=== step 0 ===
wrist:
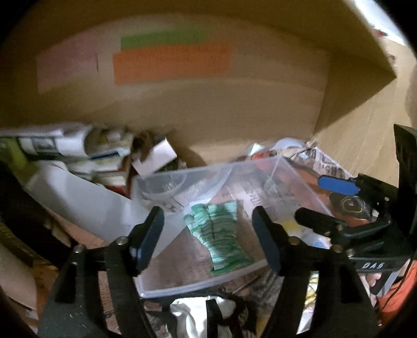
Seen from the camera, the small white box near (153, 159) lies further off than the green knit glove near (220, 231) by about 41 mm.
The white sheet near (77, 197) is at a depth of 158 mm.
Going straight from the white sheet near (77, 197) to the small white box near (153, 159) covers 136 mm.
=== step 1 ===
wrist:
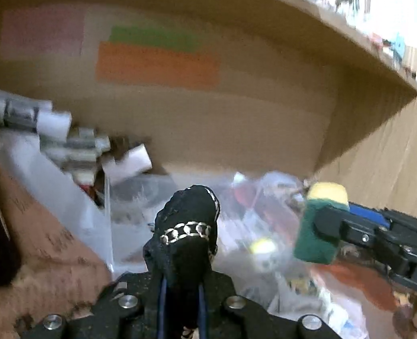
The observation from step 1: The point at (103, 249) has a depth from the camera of 283 mm.
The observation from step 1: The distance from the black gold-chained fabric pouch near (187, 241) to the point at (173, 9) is 363 mm.
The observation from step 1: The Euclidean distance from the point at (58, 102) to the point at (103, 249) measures 249 mm.
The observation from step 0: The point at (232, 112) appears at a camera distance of 322 mm.
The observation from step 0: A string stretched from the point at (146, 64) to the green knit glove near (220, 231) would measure 288 mm.
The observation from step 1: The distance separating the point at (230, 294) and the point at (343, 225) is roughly 103 mm.
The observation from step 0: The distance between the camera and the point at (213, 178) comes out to 292 mm.
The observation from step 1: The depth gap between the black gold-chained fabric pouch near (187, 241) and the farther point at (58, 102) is 248 mm.
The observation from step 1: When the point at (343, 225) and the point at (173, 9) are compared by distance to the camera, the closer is the point at (343, 225).
